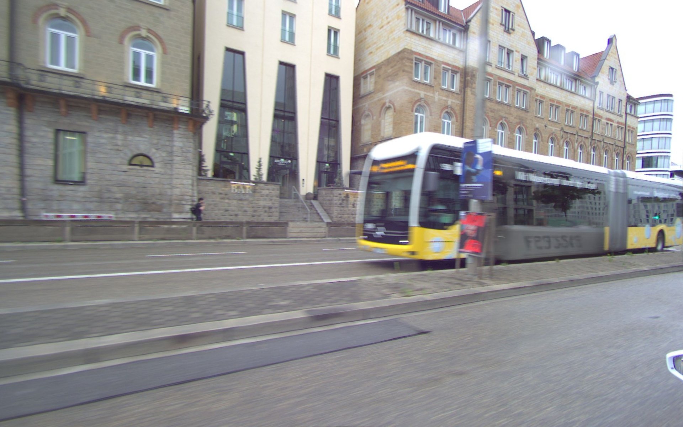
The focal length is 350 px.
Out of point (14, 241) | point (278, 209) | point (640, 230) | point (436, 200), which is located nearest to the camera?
point (436, 200)

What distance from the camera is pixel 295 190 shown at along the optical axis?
27115mm

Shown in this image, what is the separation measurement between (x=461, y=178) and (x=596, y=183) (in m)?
8.54

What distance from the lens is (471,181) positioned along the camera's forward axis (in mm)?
7289

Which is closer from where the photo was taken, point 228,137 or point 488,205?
point 488,205

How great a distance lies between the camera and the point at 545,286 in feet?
23.2

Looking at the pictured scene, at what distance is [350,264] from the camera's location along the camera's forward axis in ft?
31.0

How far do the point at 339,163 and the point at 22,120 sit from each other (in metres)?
19.2

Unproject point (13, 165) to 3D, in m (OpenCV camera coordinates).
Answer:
(-13.58, -2.00, 14.38)

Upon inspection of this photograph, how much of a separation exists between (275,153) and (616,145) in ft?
139

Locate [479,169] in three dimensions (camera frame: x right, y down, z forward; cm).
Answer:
(275, -90, 713)

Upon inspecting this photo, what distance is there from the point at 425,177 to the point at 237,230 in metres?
9.73

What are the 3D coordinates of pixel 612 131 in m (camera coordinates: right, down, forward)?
(32.48, -9.88, 42.39)

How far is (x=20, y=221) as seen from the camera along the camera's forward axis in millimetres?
12044

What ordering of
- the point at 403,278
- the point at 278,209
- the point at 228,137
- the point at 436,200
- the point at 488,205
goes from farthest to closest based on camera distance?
the point at 228,137
the point at 278,209
the point at 436,200
the point at 488,205
the point at 403,278

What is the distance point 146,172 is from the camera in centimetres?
1725

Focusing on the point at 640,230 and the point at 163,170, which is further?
the point at 163,170

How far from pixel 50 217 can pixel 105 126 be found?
569cm

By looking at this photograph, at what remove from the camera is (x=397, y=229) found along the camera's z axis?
9659 mm

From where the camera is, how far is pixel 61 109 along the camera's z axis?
1550 centimetres

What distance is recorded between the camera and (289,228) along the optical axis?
17158 mm

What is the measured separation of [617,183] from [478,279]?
10857 mm
